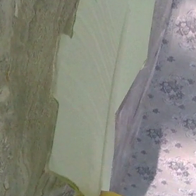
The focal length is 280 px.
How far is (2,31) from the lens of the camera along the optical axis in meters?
0.157

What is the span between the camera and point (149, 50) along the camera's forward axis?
0.423m

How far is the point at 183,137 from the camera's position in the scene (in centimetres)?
55.9

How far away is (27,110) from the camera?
0.207 m

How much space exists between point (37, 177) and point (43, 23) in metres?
0.148

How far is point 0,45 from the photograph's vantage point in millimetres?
160

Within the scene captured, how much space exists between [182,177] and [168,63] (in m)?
0.262

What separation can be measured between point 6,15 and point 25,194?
0.553 ft

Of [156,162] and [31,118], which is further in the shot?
[156,162]

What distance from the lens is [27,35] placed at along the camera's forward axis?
0.177 m

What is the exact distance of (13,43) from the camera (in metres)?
0.169

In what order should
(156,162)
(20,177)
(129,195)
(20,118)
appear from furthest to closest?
(129,195), (156,162), (20,177), (20,118)

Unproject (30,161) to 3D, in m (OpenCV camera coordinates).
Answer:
(-0.059, 0.056, 0.239)

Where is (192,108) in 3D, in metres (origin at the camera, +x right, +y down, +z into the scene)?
(0.176, 0.021, 0.523)

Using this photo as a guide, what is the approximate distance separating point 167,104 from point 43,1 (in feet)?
1.350

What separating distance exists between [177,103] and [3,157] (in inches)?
15.79

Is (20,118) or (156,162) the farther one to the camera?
(156,162)

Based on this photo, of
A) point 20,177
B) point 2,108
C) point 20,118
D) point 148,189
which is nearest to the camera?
point 2,108

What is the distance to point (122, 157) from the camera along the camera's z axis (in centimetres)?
52.2

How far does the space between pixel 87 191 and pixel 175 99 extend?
0.470 meters

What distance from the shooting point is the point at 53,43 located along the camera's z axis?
204 millimetres

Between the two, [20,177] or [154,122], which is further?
[154,122]

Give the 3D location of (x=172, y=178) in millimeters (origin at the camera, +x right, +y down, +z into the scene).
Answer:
(167, 181, 620)
